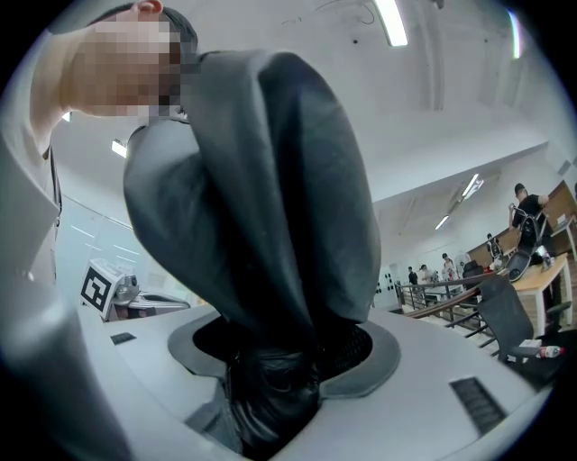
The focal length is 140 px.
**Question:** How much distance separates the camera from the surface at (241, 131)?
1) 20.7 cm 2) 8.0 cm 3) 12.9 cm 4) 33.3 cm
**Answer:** 2)

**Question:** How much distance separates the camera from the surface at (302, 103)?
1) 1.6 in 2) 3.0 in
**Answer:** 2)

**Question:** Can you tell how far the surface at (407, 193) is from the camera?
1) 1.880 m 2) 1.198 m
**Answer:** 2)

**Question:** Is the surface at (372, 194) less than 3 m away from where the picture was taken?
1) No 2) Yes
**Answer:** 2)

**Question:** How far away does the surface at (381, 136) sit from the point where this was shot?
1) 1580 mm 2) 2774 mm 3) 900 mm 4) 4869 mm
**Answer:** 1)

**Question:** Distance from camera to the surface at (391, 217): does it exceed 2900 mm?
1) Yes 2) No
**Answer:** 1)

